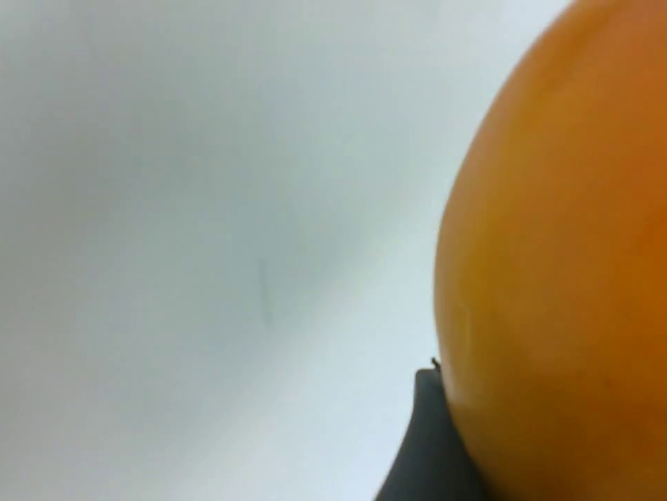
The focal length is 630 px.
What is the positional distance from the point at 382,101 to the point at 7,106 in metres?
0.115

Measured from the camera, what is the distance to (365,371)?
21.7 cm

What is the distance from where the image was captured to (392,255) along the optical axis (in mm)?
218

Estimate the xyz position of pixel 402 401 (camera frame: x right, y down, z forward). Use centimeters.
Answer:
(2.4, 5.3, 21.9)

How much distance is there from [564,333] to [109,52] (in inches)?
6.80

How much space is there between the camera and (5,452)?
0.194 m

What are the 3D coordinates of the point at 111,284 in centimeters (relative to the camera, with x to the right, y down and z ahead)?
(-6.9, 1.1, 20.0)

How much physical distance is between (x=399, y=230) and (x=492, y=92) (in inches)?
2.37

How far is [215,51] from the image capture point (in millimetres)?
202

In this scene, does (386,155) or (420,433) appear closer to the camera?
(420,433)

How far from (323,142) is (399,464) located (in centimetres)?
14.3

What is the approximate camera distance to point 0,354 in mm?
194

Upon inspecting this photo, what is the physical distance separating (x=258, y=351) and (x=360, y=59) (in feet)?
0.338

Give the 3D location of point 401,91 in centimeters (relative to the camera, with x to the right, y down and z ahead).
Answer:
(2.3, -5.5, 21.5)

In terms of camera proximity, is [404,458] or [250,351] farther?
[250,351]

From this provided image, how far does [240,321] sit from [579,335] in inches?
6.07

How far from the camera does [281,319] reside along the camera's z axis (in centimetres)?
21.1

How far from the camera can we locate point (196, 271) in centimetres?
20.5

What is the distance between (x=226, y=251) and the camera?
206 mm

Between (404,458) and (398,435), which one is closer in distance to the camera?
(404,458)

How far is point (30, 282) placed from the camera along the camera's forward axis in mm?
195
